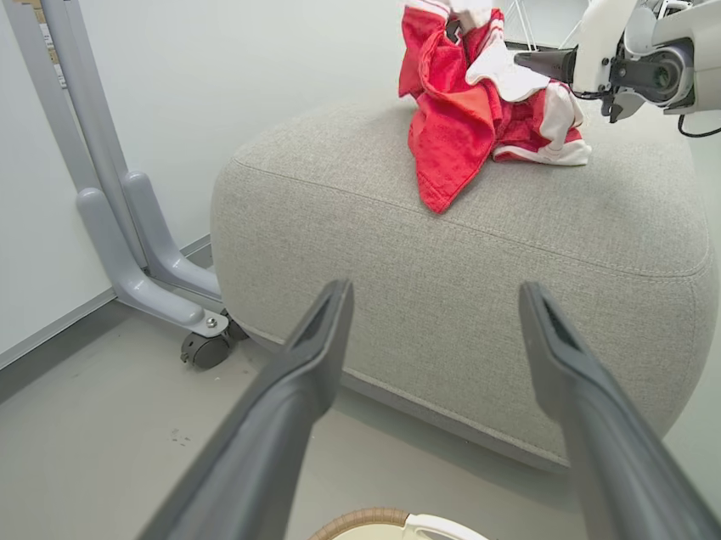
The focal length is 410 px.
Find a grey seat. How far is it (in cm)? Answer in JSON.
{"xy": [590, 228], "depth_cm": 37.3}
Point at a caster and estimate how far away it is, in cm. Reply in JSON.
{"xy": [205, 351], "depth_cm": 64.5}
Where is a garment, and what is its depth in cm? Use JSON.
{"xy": [500, 112], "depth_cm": 39.6}
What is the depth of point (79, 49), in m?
0.518
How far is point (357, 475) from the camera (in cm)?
54.4
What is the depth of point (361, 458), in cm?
56.4
